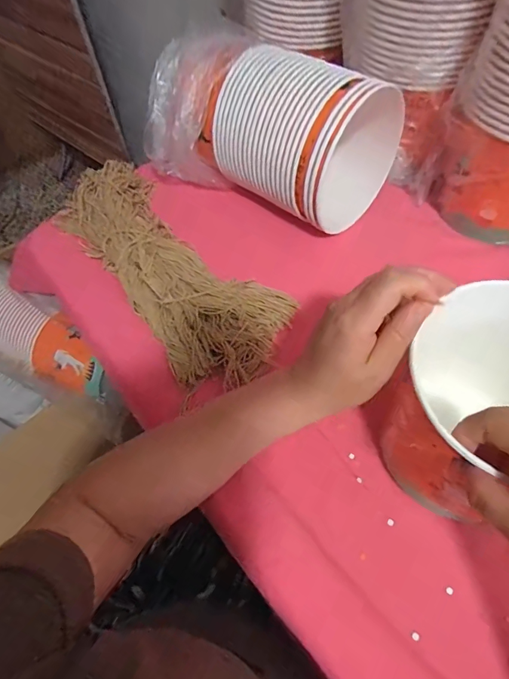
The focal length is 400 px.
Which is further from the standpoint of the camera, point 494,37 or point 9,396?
point 9,396

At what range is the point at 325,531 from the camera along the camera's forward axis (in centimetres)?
34.6

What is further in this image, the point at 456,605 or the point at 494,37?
the point at 494,37

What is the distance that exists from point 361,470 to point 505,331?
0.171 m

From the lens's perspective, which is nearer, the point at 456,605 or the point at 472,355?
the point at 456,605

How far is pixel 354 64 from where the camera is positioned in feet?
1.700

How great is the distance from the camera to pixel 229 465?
12.71 inches

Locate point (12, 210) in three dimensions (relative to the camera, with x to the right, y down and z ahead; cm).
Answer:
(-115.0, -60.9, 194.7)

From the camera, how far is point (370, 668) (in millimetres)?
294

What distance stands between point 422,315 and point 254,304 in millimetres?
212

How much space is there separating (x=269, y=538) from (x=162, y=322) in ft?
0.805

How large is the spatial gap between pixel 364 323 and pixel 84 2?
1.435m

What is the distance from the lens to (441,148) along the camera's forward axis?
50.7 centimetres

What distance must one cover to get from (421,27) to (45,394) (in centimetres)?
74.7

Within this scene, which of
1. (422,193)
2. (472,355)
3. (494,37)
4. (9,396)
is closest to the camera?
(472,355)

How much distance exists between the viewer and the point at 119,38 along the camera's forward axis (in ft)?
4.246

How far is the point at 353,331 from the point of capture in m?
0.266

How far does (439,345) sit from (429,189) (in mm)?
287

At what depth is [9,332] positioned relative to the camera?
767mm

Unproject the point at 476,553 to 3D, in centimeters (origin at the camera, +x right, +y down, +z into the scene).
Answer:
(18.3, 17.7, 32.6)

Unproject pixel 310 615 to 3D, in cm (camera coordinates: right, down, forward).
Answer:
(4.5, 22.3, 31.7)

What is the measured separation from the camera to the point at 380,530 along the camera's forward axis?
34.3 centimetres

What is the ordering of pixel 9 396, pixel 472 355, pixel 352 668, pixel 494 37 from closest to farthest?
pixel 352 668 → pixel 472 355 → pixel 494 37 → pixel 9 396
